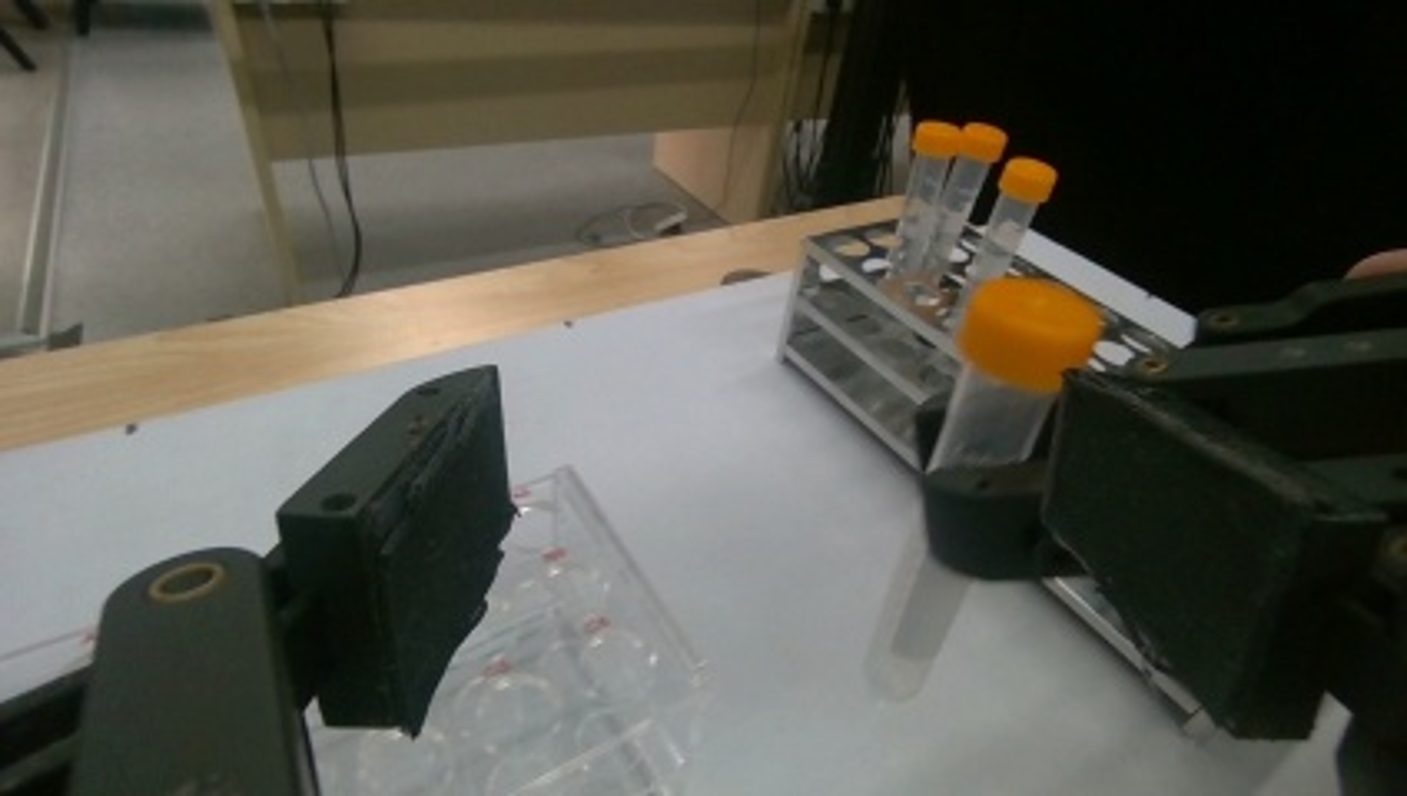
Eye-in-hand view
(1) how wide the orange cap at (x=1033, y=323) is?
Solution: 0.8 in
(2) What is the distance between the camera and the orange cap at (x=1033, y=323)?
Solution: 4.5 in
